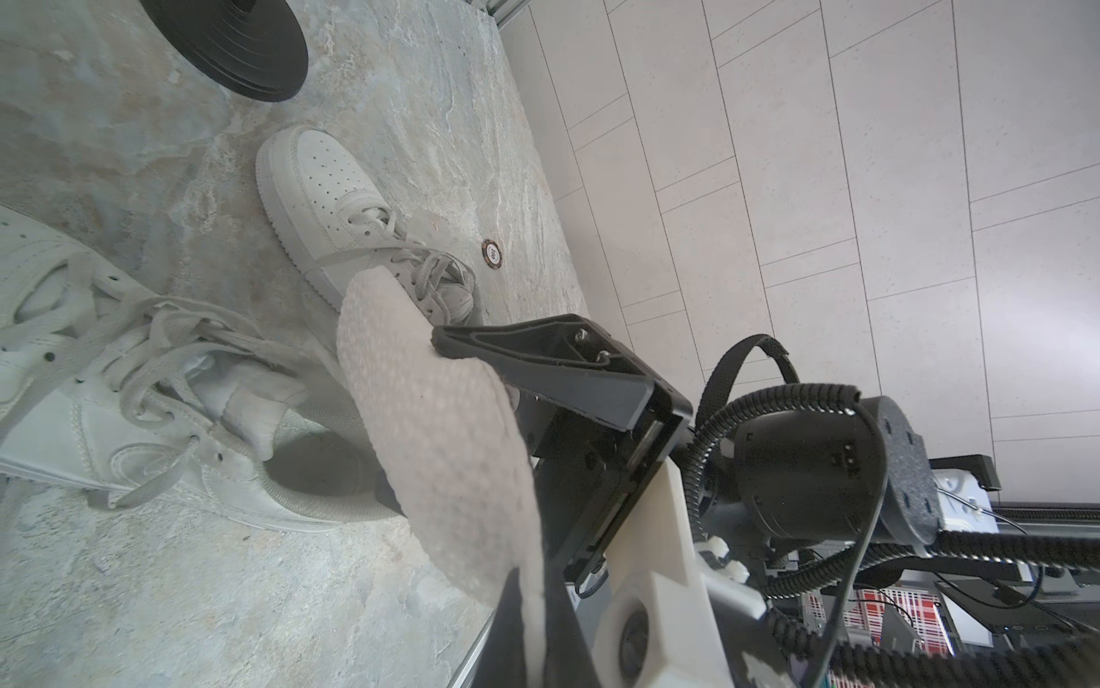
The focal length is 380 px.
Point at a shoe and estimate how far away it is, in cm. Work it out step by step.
Pixel: (334, 221)
Endpoints: (313, 286), (390, 207)
Apparent size = √((390 − 313)² + (286 − 207)²) = 110 px
True size ≈ 8.8 cm
Depth = focal length × true size / apparent size = 380 × 8.8 / 110 = 30.4 cm
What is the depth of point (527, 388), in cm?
13.1
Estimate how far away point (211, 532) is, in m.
0.248
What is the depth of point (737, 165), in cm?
63.5
